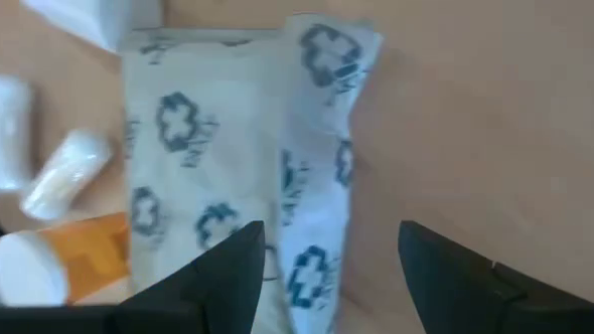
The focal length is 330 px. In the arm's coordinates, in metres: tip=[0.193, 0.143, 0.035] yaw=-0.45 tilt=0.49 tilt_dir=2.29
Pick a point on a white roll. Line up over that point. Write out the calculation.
White roll: pixel (68, 172)
Spot straight below the gripper: (372, 208)
Gap right in the picture ~ -0.189 m
Gap up in the picture ~ 0.007 m
Picture right, in the arm's axes = (cos(yaw), sin(yaw)) = (cos(-0.45), sin(-0.45)) = (0.900, -0.435)
Picture up, in the arm's axes = (-sin(yaw), cos(yaw)) = (0.435, 0.900)
Move = gap right * picture right + gap up * picture up = -0.189 * (0.900, -0.435) + 0.007 * (0.435, 0.900) = (-0.167, 0.089) m
New position = tip + move = (0.193, 0.143) + (-0.167, 0.089) = (0.026, 0.232) m
Length of the move = sqrt((-0.167)**2 + 0.089**2) = 0.189 m
Lined up to begin with (within 0.02 m)? 0.189 >= 0.02, so no
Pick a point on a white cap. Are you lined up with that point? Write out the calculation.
White cap: pixel (56, 267)
Spot straight below the gripper: (372, 208)
Gap right in the picture ~ -0.134 m
Gap up in the picture ~ -0.030 m
Picture right, in the arm's axes = (cos(yaw), sin(yaw)) = (cos(-0.45), sin(-0.45)) = (0.900, -0.435)
Picture up, in the arm's axes = (-sin(yaw), cos(yaw)) = (0.435, 0.900)
Move = gap right * picture right + gap up * picture up = -0.134 * (0.900, -0.435) + (-0.030) * (0.435, 0.900) = (-0.134, 0.031) m
New position = tip + move = (0.193, 0.143) + (-0.134, 0.031) = (0.059, 0.174) m
Length of the move = sqrt((-0.134)**2 + 0.031**2) = 0.138 m
Lined up (within 0.02 m)? 0.138 >= 0.02, so no
